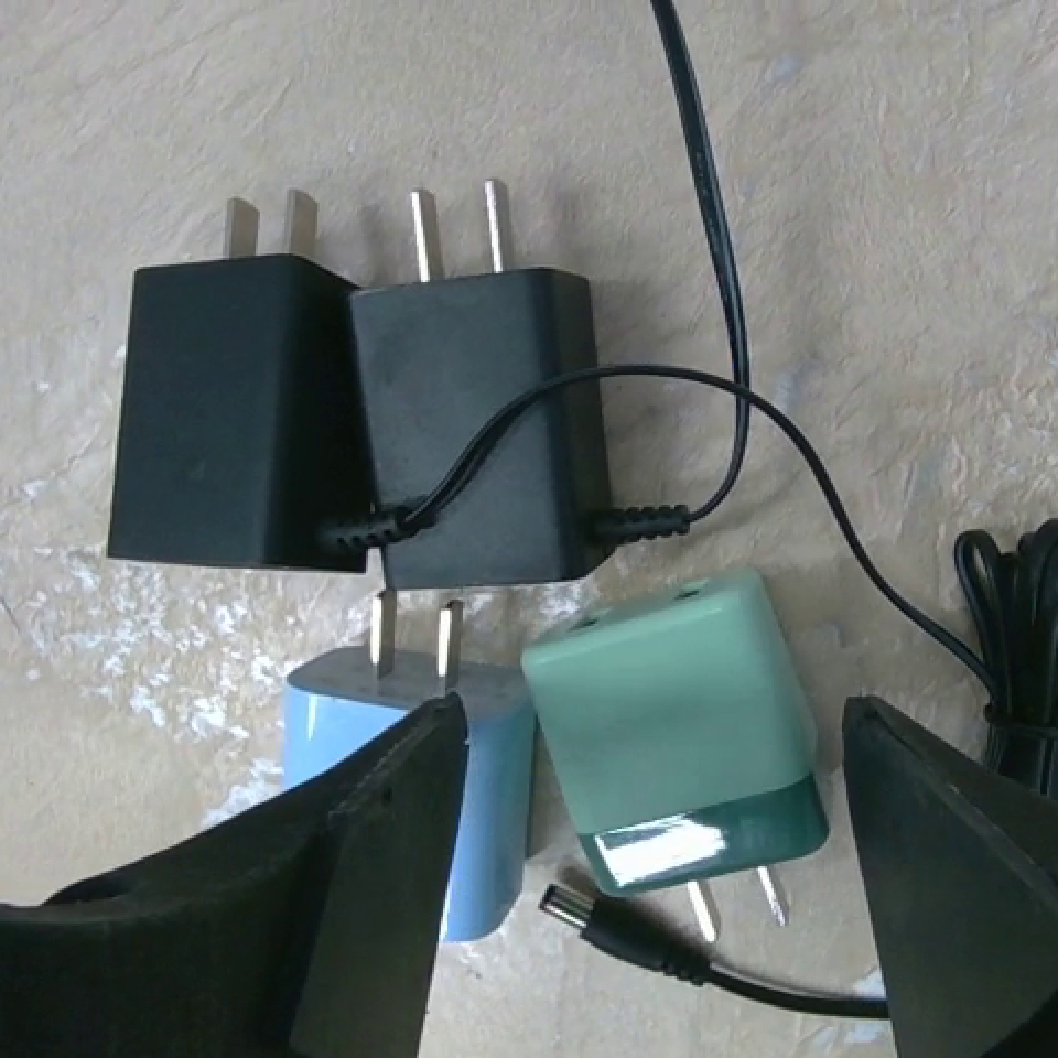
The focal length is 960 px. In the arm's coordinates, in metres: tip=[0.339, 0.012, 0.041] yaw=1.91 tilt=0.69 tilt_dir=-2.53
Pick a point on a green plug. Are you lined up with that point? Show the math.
Green plug: at (673, 715)
Spot straight below the gripper: (658, 707)
Gap right in the image ≈ 0.002 m
Gap up in the image ≈ -0.001 m
Image right, in the arm's axes = (cos(yaw), sin(yaw)) = (cos(1.91), sin(1.91)) = (-0.333, 0.943)
Image up, in the arm's axes = (-sin(yaw), cos(yaw)) = (-0.943, -0.333)
Move = gap right × image right + gap up × image up = 0.002 × (-0.333, 0.943) + (-0.001) × (-0.943, -0.333) = (0.000, 0.002) m
New position = tip + move = (0.339, 0.012) + (0.000, 0.002) = (0.339, 0.014) m
Length of the move = √(0.000² + 0.002²) = 0.002 m
Lined up (within 0.02 m)? 0.002 < 0.02, so yes
